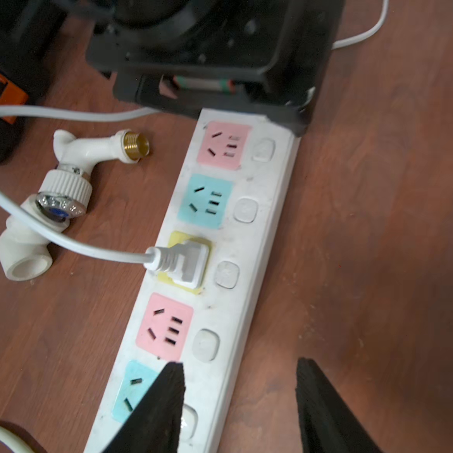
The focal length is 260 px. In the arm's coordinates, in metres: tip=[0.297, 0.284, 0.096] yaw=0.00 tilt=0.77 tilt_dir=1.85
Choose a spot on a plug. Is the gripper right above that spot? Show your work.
Plug: at (180, 260)
Spot straight below the gripper: (279, 348)
Gap right in the picture ≈ -0.051 m
Gap up in the picture ≈ 0.048 m
Picture right, in the arm's axes = (cos(yaw), sin(yaw)) = (cos(0.00), sin(0.00)) = (1.000, 0.000)
Picture up, in the arm's axes = (-sin(yaw), cos(yaw)) = (0.000, 1.000)
Move = gap right * picture right + gap up * picture up = -0.051 * (1.000, 0.000) + 0.048 * (0.000, 1.000) = (-0.051, 0.048) m
Target = tip + move = (0.297, 0.284) + (-0.051, 0.048) = (0.246, 0.332) m
Distance to move = sqrt((-0.051)^2 + 0.048^2) = 0.070 m
Lined up (within 0.02 m)? 0.070 >= 0.02, so no
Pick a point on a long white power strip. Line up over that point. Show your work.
Long white power strip: at (185, 326)
Spot straight below the gripper: (279, 348)
Gap right in the picture ≈ -0.053 m
Gap up in the picture ≈ 0.013 m
Picture right, in the arm's axes = (cos(yaw), sin(yaw)) = (cos(0.00), sin(0.00)) = (1.000, 0.000)
Picture up, in the arm's axes = (-sin(yaw), cos(yaw)) = (0.000, 1.000)
Move = gap right * picture right + gap up * picture up = -0.053 * (1.000, 0.000) + 0.013 * (0.000, 1.000) = (-0.053, 0.013) m
Target = tip + move = (0.297, 0.284) + (-0.053, 0.013) = (0.244, 0.297) m
Distance to move = sqrt((-0.053)^2 + 0.013^2) = 0.055 m
Lined up before the move (within 0.02 m)? 0.055 >= 0.02, so no
